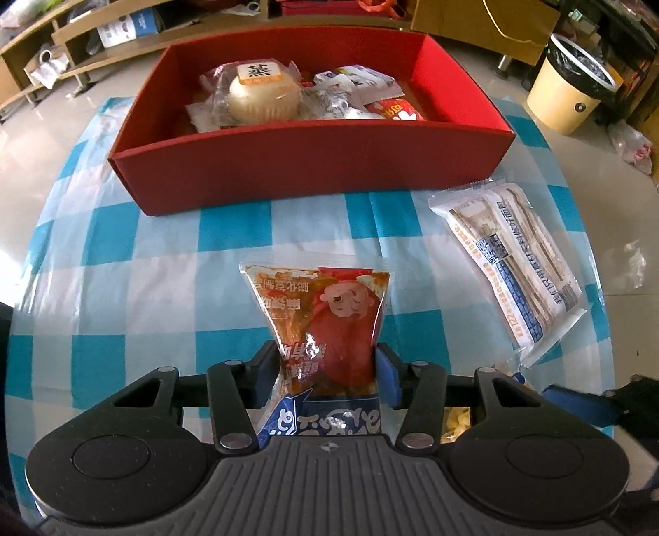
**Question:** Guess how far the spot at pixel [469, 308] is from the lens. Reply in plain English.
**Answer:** 8.0 in, roughly.

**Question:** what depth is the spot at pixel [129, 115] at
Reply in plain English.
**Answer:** The camera is 6.4 in from the spot at pixel [129, 115].

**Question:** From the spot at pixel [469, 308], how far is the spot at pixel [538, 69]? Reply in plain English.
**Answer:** I get 41.0 in.

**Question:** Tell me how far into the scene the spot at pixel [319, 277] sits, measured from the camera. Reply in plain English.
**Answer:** 6.0 in from the camera.

